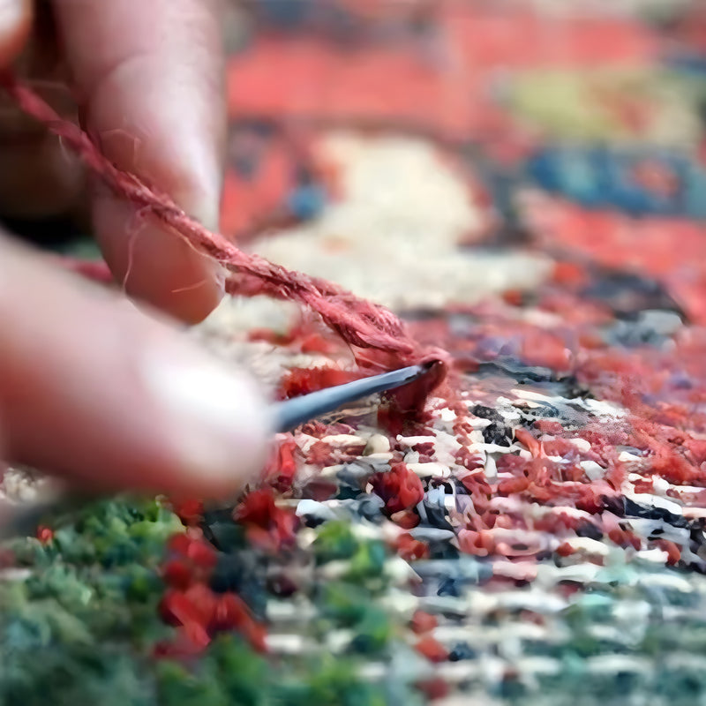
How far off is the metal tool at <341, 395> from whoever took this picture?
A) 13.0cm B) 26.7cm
A)
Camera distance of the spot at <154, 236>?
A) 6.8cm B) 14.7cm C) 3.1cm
B)
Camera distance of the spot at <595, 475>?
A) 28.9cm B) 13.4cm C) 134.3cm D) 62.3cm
B)
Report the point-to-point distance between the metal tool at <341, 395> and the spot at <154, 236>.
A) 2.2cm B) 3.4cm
B)
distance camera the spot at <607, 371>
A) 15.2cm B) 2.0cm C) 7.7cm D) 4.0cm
A)
